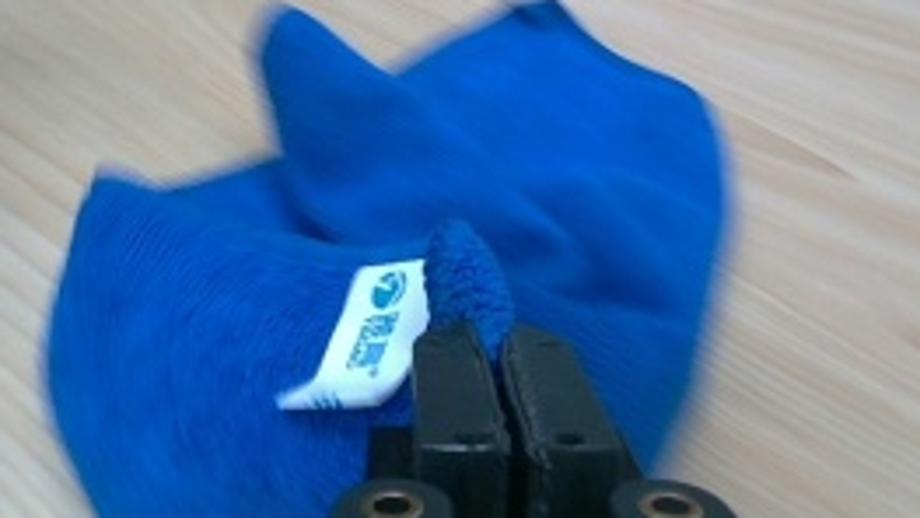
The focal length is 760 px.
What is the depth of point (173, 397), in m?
0.17
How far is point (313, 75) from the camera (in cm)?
23.1
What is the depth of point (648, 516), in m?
0.07
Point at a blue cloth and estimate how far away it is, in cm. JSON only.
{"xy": [519, 166], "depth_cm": 23.3}
